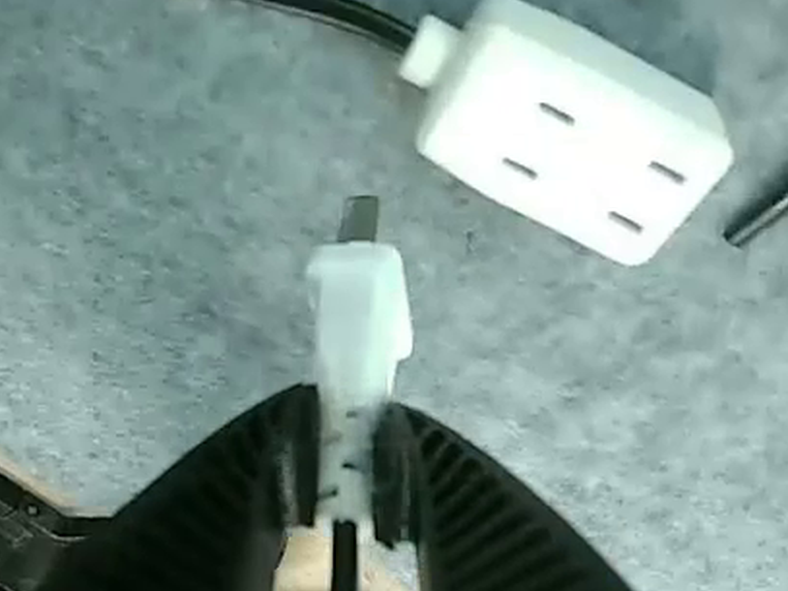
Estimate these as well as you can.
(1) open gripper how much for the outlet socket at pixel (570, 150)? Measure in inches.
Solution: 1.3 inches
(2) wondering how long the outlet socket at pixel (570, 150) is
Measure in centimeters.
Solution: 5.6 centimeters
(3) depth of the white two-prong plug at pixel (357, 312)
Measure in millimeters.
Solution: 131 millimeters
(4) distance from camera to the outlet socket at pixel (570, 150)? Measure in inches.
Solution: 5.8 inches
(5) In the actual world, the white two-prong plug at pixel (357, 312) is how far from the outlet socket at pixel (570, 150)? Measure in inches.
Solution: 1.8 inches
